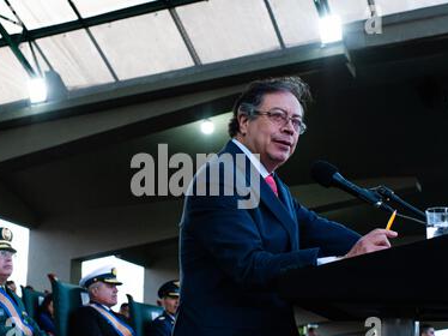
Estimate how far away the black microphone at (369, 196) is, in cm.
335.5
